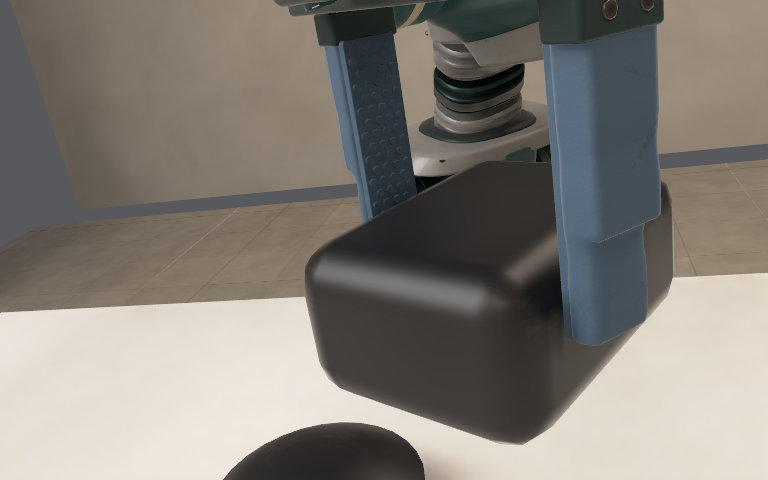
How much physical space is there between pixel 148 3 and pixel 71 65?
0.63 m

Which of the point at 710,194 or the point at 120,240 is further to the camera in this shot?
the point at 120,240

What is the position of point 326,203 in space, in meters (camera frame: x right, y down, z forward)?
(-0.294, -0.187, 3.611)

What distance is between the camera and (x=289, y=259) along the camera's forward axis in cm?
294.3

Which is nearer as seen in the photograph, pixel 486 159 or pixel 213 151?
pixel 486 159

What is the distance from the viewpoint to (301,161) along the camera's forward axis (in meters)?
3.90

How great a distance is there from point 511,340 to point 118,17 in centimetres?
412.7

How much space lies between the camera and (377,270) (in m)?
0.19

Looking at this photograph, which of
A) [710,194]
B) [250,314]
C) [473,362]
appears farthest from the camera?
[710,194]

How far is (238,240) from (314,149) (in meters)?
0.81

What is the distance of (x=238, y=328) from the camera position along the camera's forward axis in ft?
2.21

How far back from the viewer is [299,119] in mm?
3811

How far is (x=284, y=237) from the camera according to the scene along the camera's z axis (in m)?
3.22

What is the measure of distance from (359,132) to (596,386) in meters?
0.33

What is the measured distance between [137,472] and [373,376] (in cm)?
35.1

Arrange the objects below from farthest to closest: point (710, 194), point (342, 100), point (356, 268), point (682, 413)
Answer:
point (710, 194) → point (682, 413) → point (342, 100) → point (356, 268)

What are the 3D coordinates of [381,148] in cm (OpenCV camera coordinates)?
(-0.1, -3.2, 24.8)

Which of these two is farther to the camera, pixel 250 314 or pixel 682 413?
pixel 250 314

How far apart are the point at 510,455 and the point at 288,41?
11.399 feet

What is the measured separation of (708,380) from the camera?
0.48 m

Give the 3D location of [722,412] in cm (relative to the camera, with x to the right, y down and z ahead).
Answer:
(21.2, 10.8, 44.3)

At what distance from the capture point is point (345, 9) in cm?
19.8

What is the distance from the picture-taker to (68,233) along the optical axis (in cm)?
389.7
